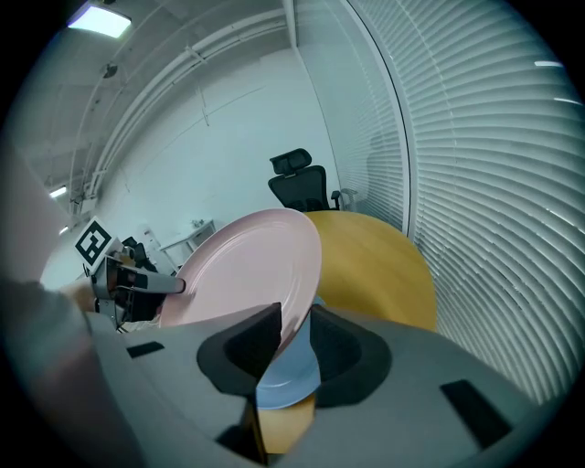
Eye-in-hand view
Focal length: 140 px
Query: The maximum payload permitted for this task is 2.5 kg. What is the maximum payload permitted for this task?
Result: The maximum permitted payload is 2.5 kg.
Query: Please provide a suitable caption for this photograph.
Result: A gripper-mounted camera views a pink plate above a round yellow table.
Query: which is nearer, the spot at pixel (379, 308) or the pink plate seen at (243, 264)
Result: The pink plate seen at (243, 264)
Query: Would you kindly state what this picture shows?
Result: The picture shows a pink plate tilted in front of dark gripper fingers, with a blue dish and a yellow table beyond it.
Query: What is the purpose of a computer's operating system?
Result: An operating system manages the computer's hardware and allows other programs to run.
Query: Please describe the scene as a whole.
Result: A fisheye view looks past a gripper with black fingers towards a tilted pink plate, a light blue dish and a rounded yellow tabletop. Another device bearing a black-and-white square marker appears on the left. A black office chair stands near a pale wall, and white horizontal blinds cover the right side.
